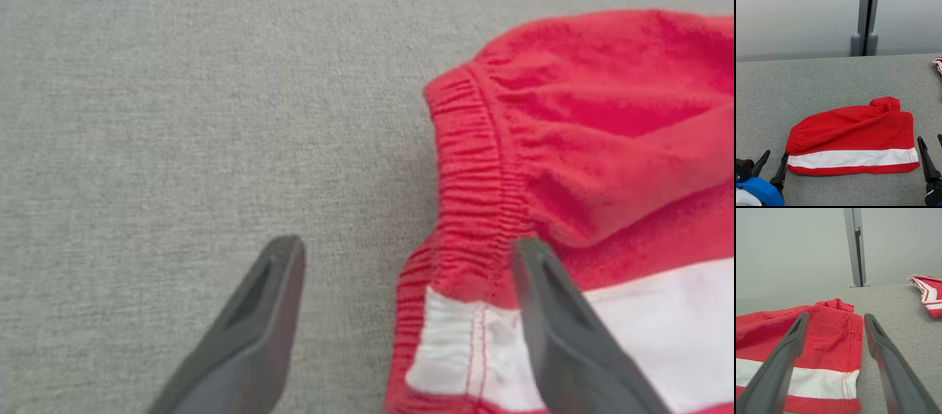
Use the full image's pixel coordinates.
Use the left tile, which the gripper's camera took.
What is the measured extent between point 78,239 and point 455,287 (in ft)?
0.383

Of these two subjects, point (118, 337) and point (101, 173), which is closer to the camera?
point (118, 337)

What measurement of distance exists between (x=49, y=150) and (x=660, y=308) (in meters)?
0.197

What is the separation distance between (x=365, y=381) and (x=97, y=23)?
0.640ft

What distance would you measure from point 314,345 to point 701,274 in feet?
0.368

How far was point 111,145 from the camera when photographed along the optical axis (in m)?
0.199

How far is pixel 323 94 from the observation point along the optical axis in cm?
23.0

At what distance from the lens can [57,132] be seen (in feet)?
0.656

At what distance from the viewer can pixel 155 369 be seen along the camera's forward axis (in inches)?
5.88

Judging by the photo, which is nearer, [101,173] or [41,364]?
[41,364]

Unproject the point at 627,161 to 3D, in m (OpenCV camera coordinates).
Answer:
(0.065, -0.012, 0.131)

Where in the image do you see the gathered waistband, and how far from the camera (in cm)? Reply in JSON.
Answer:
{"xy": [471, 166], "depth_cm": 13.5}

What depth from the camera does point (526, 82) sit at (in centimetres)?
16.0

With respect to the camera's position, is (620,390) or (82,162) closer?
(620,390)

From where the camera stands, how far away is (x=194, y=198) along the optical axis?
187mm

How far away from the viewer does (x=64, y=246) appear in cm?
17.1

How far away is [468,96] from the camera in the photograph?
0.150m

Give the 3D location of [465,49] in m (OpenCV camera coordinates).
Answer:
(0.049, -0.077, 0.266)
